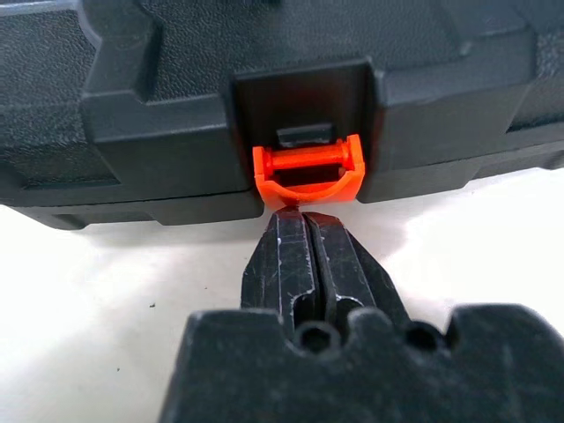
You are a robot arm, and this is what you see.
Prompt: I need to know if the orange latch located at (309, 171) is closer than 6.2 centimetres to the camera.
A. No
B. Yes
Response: A

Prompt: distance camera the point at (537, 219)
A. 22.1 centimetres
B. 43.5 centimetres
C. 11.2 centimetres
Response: C

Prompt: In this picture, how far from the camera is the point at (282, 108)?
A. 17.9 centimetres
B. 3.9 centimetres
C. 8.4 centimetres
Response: C

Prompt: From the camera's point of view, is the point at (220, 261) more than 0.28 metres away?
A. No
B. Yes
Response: A

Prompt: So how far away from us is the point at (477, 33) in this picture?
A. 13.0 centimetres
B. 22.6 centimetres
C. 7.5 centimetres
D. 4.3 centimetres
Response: C

